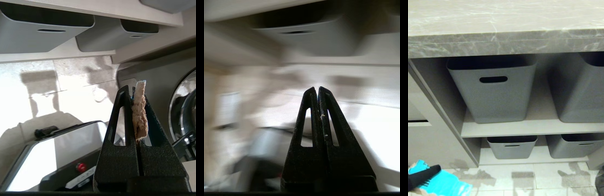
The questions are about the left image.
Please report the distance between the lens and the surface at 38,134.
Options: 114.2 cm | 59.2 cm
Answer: 59.2 cm
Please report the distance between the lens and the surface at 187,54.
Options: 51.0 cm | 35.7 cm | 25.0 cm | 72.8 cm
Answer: 72.8 cm
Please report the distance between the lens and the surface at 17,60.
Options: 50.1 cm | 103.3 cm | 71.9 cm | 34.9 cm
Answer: 71.9 cm
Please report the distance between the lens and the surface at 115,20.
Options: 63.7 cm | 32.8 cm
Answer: 63.7 cm
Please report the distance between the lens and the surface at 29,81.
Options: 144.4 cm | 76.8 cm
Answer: 76.8 cm
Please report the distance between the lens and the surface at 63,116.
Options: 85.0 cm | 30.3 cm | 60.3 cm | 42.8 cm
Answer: 85.0 cm
